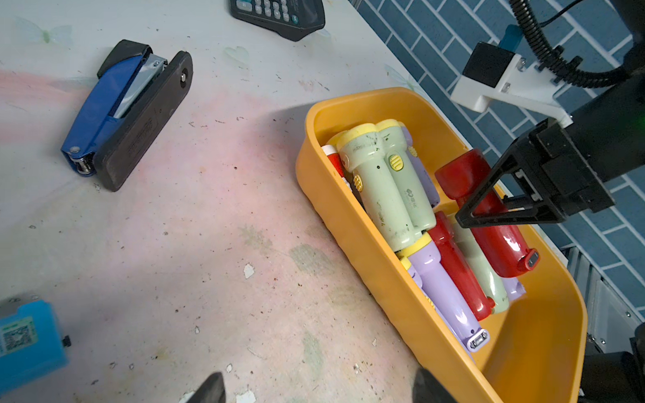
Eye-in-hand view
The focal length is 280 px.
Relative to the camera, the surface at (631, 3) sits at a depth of 0.17 m.
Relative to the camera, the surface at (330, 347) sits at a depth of 0.24 m.
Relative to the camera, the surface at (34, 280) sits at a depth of 0.18 m.
